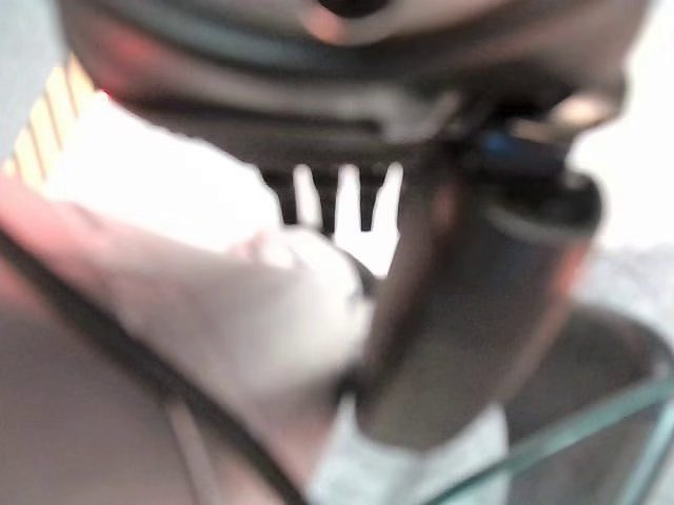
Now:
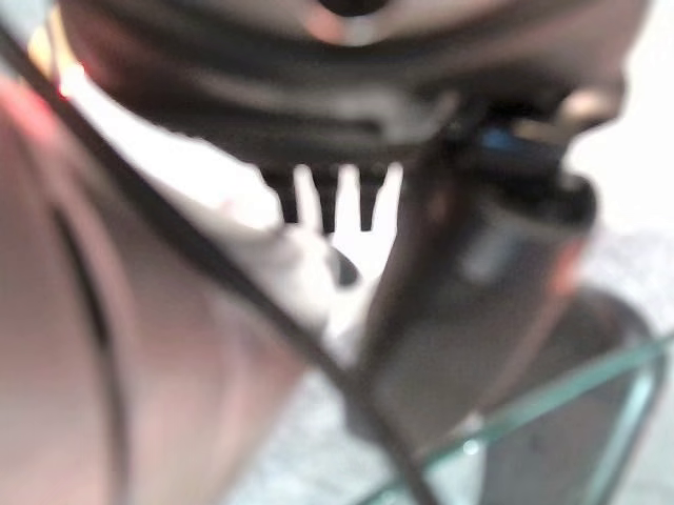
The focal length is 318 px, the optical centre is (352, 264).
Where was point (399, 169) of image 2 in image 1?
on the gripper
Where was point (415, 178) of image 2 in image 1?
on the gripper
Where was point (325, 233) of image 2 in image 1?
on the gripper
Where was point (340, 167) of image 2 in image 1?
on the gripper
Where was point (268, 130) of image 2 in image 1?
on the gripper
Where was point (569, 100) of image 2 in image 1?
on the gripper
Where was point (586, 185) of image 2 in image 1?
on the gripper
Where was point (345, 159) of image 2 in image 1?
on the gripper
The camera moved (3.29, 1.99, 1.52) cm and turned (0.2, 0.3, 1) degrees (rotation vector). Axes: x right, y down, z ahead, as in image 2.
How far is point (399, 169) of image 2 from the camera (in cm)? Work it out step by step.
Same point in image 1: it moves with the camera, so can't triangulate
Depth by eye ~ 7.2 cm
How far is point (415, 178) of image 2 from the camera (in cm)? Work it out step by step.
Same point in image 1: it moves with the camera, so can't triangulate
Depth by eye ~ 6.3 cm
